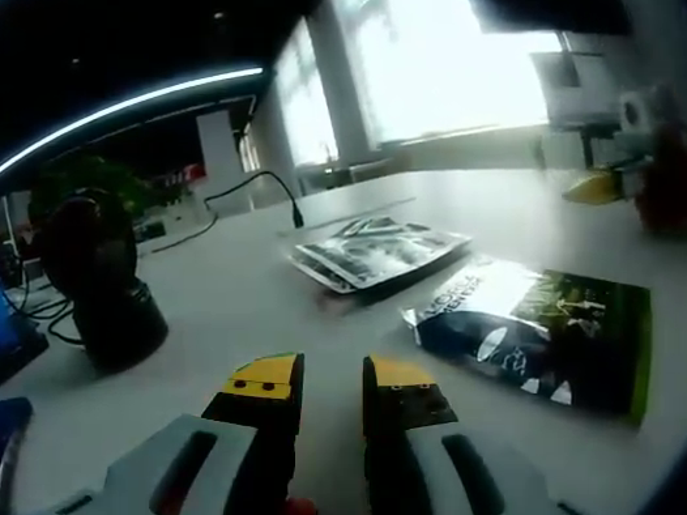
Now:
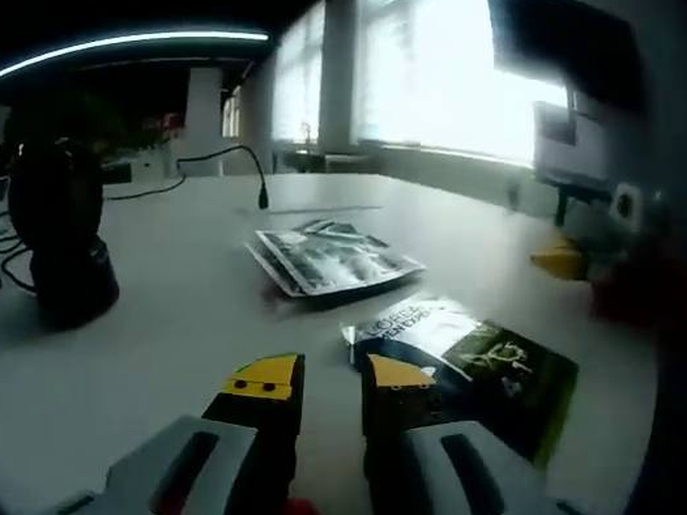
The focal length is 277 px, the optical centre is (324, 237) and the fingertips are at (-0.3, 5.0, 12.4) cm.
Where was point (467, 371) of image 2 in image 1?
[540, 322]
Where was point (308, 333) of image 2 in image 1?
[368, 324]
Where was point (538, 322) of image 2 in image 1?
[596, 258]
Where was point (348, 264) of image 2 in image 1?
[394, 253]
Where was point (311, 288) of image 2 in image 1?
[361, 282]
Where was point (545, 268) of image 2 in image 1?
[583, 202]
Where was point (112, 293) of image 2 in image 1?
[161, 330]
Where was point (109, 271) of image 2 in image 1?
[153, 308]
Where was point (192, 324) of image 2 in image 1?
[246, 341]
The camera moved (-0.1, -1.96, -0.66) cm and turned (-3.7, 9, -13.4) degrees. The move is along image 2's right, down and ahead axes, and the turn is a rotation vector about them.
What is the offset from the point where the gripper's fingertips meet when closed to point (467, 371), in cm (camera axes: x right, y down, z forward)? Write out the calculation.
Match in image 1: (540, 322)
Lens distortion: too large to triangulate
Depth by eye ≈ 14.1 cm
Right of the camera ≈ 8.9 cm
Down from the camera ≈ 8.4 cm
From the fingertips = (right, down, depth) - fingertips = (8.9, 8.4, 14.1) - (-0.3, 5.0, 12.4) = (9.2, 3.4, 1.7) cm
Between the fingers? no
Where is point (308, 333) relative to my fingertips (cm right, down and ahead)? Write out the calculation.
Match in image 1: (368, 324)
Lens distortion: small
Corrected for the turn = (368, 324) rotated by (3.7, -9, 13.4) degrees = (305, 307)
Parallax in y = 307 - 333 = -26 px
Pixels from centre = 307 - 237 = 70 px
Depth = (focal length * move down - pixels from centre * move ahead) / parallax = (277 * (-1.96) - 70 * (-0.66)) / (-26) = (-542.92 - (-46.2)) / (-26) = -496.72 / (-26) = 19.1 cm
Right of the camera ≈ -1.1 cm
Down from the camera ≈ 7.0 cm
From the fingertips = (right, down, depth) - fingertips = (-1.1, 7.0, 19.1) - (-0.3, 5.0, 12.4) = (-0.8, 2.0, 6.7) cm
Between the fingers? no
